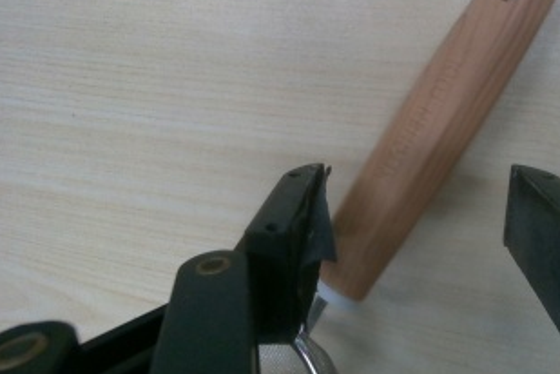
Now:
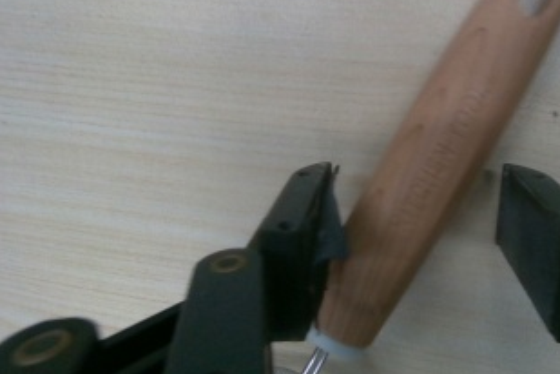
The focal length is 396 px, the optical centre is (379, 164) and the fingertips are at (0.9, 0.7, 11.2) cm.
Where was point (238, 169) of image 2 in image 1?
[279, 158]
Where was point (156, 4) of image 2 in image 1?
[211, 11]
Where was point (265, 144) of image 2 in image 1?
[305, 136]
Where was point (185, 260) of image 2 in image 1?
[227, 241]
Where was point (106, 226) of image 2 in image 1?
[157, 209]
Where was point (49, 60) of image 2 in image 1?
[116, 60]
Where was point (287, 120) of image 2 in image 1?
[323, 114]
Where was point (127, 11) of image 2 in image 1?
[186, 17]
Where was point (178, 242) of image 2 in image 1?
[221, 225]
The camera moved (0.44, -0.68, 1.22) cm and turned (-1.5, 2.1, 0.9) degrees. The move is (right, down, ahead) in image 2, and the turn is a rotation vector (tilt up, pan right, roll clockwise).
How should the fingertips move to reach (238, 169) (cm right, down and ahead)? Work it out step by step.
Same point in image 1: (279, 158)
Lens distortion: small
Without the rotation = (279, 158) rotated by (1.5, -2.1, -0.9) degrees = (263, 149)
Disparity in x = 263 - 238 = 25 px
Pixels from centre = 263 - 379 = -116 px
Depth = (focal length * move right - pixels from centre * move ahead) / disparity = (396 * 0.44 - (-116) * 1.22) / 25 = (174.24 - (-141.52)) / 25 = 315.76 / 25 = 12.6 cm
Right of the camera = (x - centre x) * depth / focal length = (238 - 379) * 12.6 / 396 = -4.5 cm
Down from the camera = (y - centre y) * depth / focal length = (169 - 164) * 12.6 / 396 = 0.2 cm
From the fingertips = (right, down, depth) - fingertips = (-4.5, 0.2, 12.6) - (0.9, 0.7, 11.2) = (-5.4, -0.5, 1.4) cm
Would closing now pinch that exact spot? no
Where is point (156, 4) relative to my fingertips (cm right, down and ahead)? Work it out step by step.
Same point in image 1: (211, 11)
Lens distortion: small
Without the rotation = (211, 11) rotated by (1.5, -2.1, -0.9) degrees = (189, -1)
Disparity in x = 189 - 156 = 33 px
Pixels from centre = 189 - 379 = -190 px
Depth = (focal length * move right - pixels from centre * move ahead) / disparity = (396 * 0.44 - (-190) * 1.22) / 33 = (174.24 - (-231.8)) / 33 = 406.04 / 33 = 12.3 cm
Right of the camera = (x - centre x) * depth / focal length = (156 - 379) * 12.3 / 396 = -6.9 cm
Down from the camera = (y - centre y) * depth / focal length = (4 - 164) * 12.3 / 396 = -5.0 cm
From the fingertips = (right, down, depth) - fingertips = (-6.9, -5.0, 12.3) - (0.9, 0.7, 11.2) = (-7.8, -5.7, 1.1) cm
Would closing now pinch that exact spot? no
